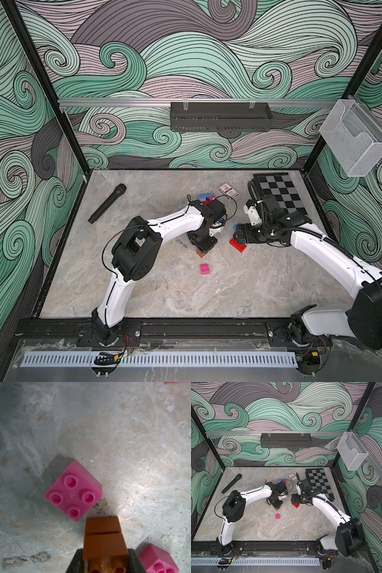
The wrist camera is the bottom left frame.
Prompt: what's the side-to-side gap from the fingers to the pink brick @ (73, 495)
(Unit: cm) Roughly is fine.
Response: left by 2 cm

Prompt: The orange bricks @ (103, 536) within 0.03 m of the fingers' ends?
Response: yep

